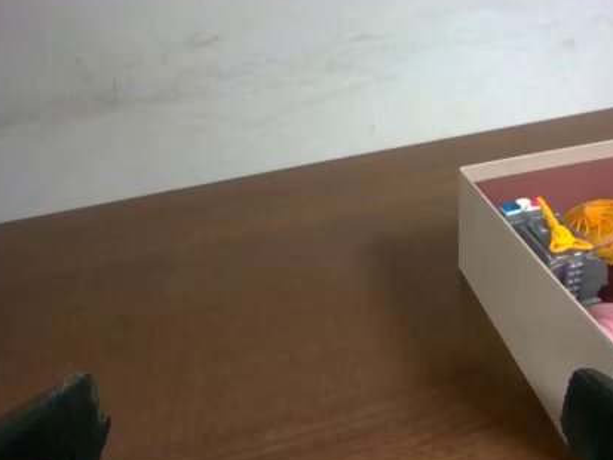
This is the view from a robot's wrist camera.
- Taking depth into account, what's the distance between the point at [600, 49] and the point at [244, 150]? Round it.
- 48 centimeters
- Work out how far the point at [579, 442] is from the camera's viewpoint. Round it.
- 9 centimeters
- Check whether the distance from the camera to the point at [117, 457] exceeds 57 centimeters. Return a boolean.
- false
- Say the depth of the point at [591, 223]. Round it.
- 32 centimeters
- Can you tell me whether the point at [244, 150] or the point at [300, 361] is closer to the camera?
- the point at [300, 361]
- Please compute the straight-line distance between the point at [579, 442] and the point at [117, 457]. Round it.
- 29 centimeters
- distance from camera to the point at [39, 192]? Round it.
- 62 centimeters
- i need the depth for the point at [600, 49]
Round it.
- 60 centimeters
